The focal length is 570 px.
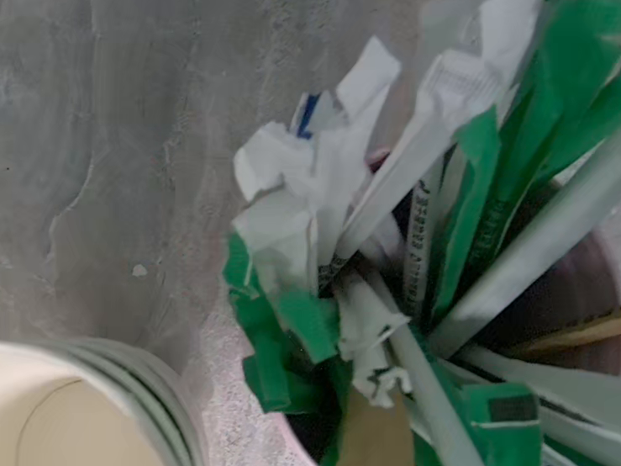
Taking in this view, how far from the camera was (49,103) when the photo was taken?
1.094 feet

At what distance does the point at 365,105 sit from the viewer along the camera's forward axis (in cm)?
11.9

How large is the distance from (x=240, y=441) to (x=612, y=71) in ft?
0.794

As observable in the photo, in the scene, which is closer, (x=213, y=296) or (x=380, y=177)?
(x=380, y=177)

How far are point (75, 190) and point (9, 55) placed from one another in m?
0.095

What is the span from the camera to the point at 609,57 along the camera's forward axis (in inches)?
5.36

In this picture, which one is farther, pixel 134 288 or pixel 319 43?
pixel 319 43

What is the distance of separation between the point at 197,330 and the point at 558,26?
0.765ft

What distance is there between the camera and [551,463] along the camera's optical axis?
0.526 feet

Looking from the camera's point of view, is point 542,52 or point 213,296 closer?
point 542,52

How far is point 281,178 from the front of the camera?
0.412 ft

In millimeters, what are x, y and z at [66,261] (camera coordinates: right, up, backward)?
(-144, -15, -317)

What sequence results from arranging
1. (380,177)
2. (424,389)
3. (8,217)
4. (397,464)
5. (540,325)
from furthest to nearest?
(8,217)
(540,325)
(380,177)
(424,389)
(397,464)

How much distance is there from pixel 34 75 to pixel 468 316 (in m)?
0.278

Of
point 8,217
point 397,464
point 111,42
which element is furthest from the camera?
point 111,42

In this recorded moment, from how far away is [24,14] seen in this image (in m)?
0.342

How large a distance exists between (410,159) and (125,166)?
0.226 m

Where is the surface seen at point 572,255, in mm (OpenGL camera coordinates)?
(74, -8, -202)

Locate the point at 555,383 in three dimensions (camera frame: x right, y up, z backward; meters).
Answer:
(0.058, -0.036, -0.163)

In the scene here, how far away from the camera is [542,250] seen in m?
0.191

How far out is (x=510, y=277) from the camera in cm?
20.2

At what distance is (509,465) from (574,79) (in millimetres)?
76

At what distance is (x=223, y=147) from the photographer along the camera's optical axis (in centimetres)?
34.3
